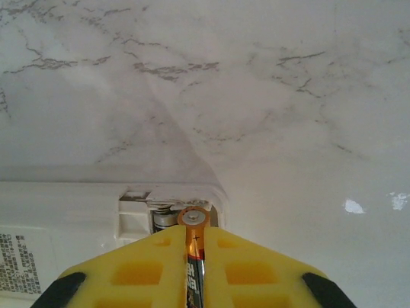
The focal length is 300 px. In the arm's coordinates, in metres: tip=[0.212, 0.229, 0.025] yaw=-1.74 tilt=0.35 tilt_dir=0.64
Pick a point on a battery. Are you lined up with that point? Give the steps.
Battery: at (193, 251)
Spot straight below the gripper: (203, 226)
Error right in the picture: about 0.000 m
Error up in the picture: about 0.000 m
Picture right, in the arm's axes = (cos(yaw), sin(yaw)) = (cos(-1.74), sin(-1.74)) = (-0.168, -0.986)
Picture up, in the arm's axes = (-sin(yaw), cos(yaw)) = (0.986, -0.168)
Move = error right * picture right + error up * picture up = 0.000 * (-0.168, -0.986) + 0.000 * (0.986, -0.168) = (0.000, 0.000) m
New position = tip + move = (0.212, 0.229) + (0.000, 0.000) = (0.212, 0.229) m
Length of the move = sqrt(0.000^2 + 0.000^2) = 0.000 m
Lined up (within 0.02 m)? 0.000 < 0.02, so yes
